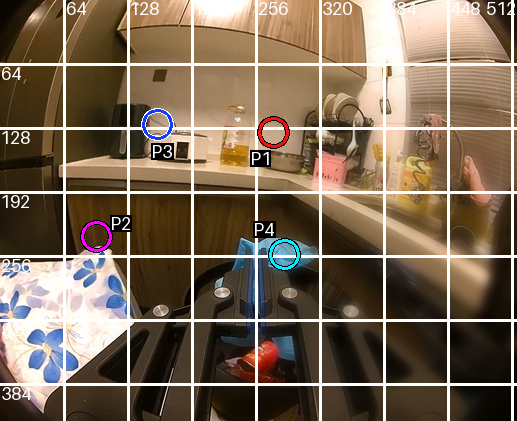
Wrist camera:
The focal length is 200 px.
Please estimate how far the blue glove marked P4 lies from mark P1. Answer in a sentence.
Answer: In the real scene, the blue glove marked P4 and mark P1 are separated by 1249 mm, point to point.
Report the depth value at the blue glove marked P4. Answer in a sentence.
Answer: From the viewpoint of this photo, the blue glove marked P4 is 145 mm away.
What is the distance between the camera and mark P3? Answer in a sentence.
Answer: The z-distance from the camera to mark P3 is 1040 mm.
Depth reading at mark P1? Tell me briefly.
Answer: The camera depth at mark P1 is 1269 mm.
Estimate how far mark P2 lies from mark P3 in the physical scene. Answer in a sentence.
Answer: The distance separating mark P3 and mark P2 is roughly 763 mm.
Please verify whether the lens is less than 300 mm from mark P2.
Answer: no
